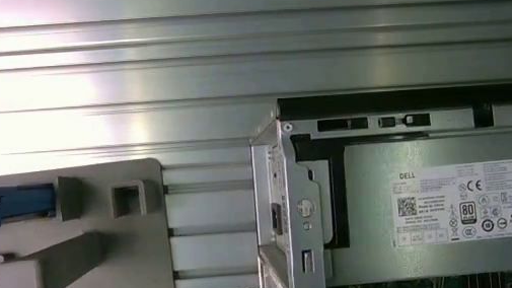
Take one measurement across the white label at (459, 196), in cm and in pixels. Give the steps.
True size: about 4.2 cm
Endpoints: (457, 165), (464, 241)
Size in pixels = sqrt((464 - 457)^2 + (241 - 165)^2) = 76 px
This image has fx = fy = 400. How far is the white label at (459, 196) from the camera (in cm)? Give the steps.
Distance = focal length * true size / size in pixels = 400 * 4.2 / 76 = 22.1 cm
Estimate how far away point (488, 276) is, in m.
0.355
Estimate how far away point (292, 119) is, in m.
0.207
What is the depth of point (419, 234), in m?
0.217
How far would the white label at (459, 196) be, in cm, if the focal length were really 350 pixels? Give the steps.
Distance = focal length * true size / size in pixels = 350 * 4.2 / 76 = 19.3 cm
